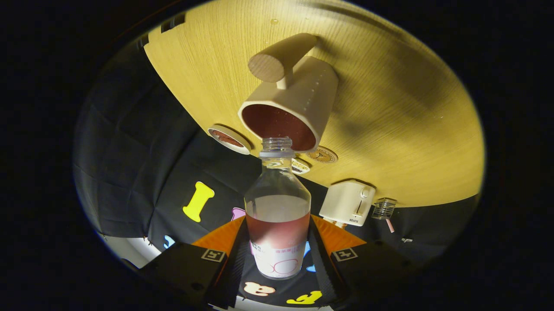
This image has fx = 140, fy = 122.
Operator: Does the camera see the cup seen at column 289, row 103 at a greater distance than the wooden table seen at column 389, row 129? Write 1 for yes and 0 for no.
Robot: 0
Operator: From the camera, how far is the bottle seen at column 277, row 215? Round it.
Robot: about 10 cm
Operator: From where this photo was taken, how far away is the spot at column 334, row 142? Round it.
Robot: about 30 cm
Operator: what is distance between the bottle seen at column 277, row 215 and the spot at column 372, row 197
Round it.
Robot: about 43 cm
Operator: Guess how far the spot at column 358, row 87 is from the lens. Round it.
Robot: about 14 cm
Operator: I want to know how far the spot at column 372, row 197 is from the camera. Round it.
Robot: about 39 cm
